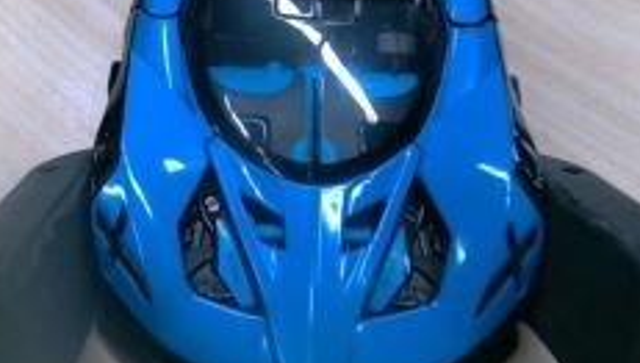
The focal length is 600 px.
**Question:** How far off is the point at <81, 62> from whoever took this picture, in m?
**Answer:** 0.123 meters

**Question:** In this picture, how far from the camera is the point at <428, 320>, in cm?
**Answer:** 8.2 centimeters

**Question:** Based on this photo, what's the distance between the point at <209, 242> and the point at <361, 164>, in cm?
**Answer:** 2.2 centimeters

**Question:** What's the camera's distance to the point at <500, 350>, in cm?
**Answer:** 8.2 centimeters

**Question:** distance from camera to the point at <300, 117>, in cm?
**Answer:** 7.9 centimeters

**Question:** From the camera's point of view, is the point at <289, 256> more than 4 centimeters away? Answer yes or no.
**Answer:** yes

